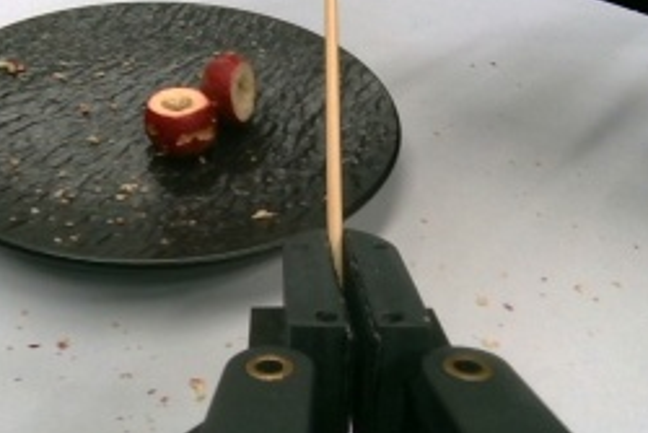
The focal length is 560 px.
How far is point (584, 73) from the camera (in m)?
0.35
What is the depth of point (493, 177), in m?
0.27
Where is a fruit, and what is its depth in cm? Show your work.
Position in the image: (180, 110)
Endpoints: (146, 121), (216, 121)
Size in pixels = 216 - 146 = 70 px
True size ≈ 2.9 cm
Distance = focal length × true size / size in pixels = 560 × 2.9 / 70 = 23.2 cm
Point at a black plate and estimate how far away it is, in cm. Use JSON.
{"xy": [32, 162], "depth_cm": 22.4}
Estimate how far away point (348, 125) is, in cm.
25.4
